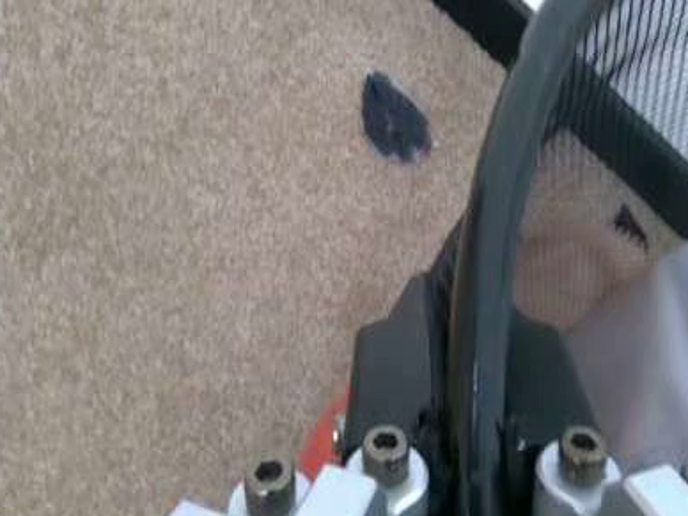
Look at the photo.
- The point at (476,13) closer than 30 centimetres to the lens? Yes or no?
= no
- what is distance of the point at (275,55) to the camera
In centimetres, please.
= 43.2
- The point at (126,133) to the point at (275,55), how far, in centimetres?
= 11.3
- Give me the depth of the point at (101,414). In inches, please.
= 13.1
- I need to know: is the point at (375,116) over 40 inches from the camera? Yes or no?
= no
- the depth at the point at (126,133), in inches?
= 15.0
